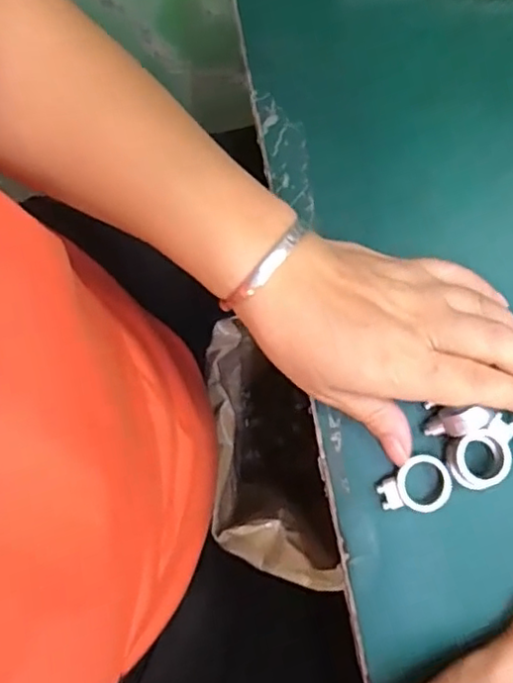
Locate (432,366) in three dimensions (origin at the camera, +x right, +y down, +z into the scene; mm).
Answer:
(78, 10, 264)

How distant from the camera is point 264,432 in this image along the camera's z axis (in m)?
0.851

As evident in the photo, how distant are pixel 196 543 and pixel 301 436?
425mm

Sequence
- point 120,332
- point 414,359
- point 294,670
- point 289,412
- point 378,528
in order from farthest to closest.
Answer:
1. point 289,412
2. point 294,670
3. point 120,332
4. point 378,528
5. point 414,359

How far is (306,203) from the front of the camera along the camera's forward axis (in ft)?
1.041

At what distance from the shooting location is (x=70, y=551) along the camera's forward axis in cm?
23.9

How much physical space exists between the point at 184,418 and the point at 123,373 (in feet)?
0.301

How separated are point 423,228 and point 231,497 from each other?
11.14 inches

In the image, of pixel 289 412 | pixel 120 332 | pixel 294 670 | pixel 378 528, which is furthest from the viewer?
pixel 289 412

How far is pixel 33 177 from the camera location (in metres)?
0.280

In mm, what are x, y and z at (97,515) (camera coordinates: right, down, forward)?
(-59, 64, 259)

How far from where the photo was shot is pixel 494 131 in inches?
12.24

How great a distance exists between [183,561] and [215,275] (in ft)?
0.696

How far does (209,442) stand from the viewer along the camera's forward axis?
17.89 inches

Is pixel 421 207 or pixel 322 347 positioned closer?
pixel 322 347

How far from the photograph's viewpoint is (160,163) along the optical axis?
26.3cm

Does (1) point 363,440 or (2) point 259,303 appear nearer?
(2) point 259,303

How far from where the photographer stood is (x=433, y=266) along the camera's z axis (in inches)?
11.35

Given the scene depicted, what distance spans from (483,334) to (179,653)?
0.302 m

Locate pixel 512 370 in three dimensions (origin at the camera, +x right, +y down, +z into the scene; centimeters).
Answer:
(11.8, 1.3, 27.0)

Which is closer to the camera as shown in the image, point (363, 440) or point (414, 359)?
point (414, 359)

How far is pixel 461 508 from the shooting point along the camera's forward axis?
0.984ft

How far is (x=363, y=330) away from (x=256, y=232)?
0.064m
